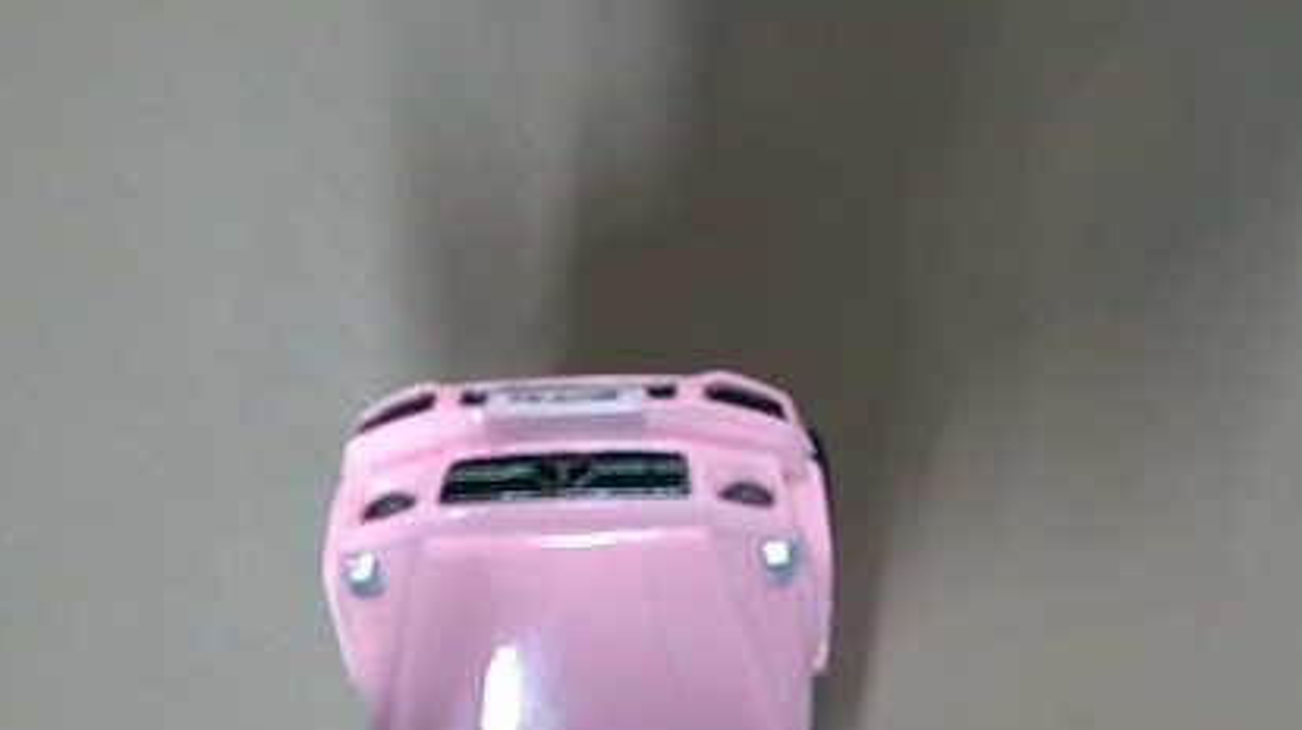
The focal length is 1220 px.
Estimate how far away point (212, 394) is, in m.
0.198
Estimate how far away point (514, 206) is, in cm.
18.8
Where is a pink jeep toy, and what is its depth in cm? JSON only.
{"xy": [577, 567], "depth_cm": 11.7}
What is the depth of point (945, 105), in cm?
18.5
